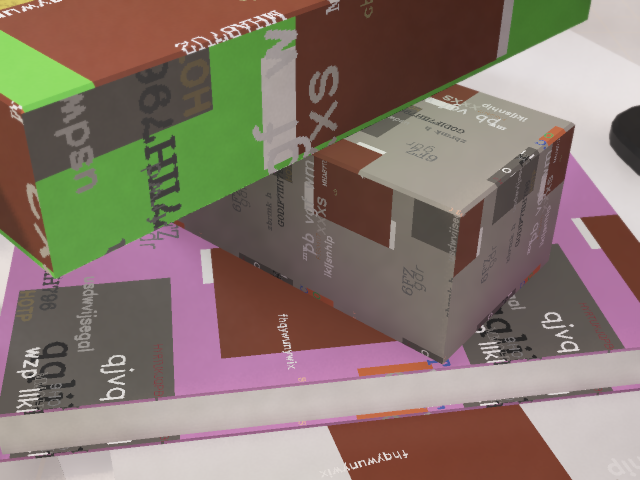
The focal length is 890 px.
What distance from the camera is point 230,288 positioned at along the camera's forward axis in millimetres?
244

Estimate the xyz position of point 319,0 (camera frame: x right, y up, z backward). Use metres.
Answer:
(0.000, 0.052, -0.194)

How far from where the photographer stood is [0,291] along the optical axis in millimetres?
284

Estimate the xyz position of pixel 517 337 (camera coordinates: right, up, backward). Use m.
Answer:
(0.051, -0.025, -0.229)

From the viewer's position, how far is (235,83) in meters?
0.18

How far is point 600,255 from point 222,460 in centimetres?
12.3

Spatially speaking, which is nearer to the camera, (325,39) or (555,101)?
(325,39)

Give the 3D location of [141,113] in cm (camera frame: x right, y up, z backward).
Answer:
(-3.4, 2.4, -17.0)

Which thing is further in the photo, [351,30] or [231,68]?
[351,30]

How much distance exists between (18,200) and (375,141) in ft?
0.29

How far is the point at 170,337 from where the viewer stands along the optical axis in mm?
228

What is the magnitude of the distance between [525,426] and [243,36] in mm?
120

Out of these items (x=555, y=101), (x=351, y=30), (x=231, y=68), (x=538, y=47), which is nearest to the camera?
(x=231, y=68)

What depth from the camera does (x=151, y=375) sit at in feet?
0.71

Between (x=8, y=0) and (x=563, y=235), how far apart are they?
275mm

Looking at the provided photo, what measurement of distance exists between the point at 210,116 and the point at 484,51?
97 mm

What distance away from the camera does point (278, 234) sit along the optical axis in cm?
23.8

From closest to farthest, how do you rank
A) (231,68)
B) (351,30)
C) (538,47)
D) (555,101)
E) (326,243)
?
(231,68) → (351,30) → (326,243) → (555,101) → (538,47)

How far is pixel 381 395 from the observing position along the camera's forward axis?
0.22 metres

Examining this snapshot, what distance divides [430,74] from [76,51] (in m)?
0.10

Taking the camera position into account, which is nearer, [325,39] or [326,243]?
[325,39]

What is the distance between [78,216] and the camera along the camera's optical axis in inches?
6.70

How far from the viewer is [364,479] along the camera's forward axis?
0.21 m
